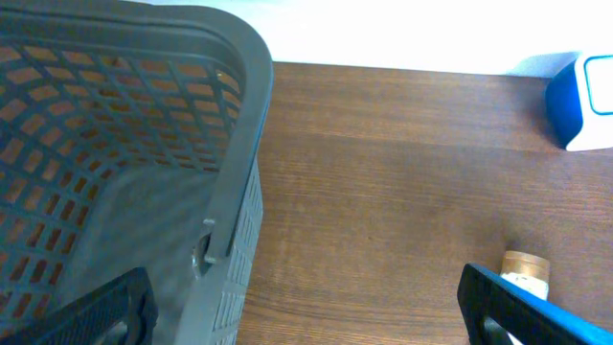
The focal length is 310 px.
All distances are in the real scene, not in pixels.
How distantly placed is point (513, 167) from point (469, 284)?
474mm

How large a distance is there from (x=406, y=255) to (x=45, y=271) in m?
0.45

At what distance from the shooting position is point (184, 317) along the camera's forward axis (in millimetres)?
150

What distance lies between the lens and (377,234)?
0.44 metres

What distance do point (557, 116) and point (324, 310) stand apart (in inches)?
18.37

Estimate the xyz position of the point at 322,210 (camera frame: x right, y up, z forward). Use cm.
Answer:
(2.1, -5.4, 45.4)

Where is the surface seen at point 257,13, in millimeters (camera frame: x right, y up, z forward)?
(-80, 252, 489)

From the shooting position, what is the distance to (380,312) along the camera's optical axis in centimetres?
39.6

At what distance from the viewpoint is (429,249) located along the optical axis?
1.400 ft

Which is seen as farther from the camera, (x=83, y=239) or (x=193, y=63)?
(x=83, y=239)

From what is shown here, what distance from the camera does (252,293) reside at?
0.41m

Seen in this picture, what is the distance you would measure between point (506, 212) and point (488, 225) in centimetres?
3.6

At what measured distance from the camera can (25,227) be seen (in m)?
0.33

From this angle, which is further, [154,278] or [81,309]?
[154,278]

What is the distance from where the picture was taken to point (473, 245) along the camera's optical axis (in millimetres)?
427

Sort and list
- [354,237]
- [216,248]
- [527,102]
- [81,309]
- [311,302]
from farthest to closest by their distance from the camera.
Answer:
[527,102]
[354,237]
[311,302]
[216,248]
[81,309]

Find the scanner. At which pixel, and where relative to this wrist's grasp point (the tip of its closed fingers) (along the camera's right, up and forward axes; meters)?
(583, 100), offset (0.389, 0.137, 0.338)

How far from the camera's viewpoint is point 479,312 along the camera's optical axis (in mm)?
81
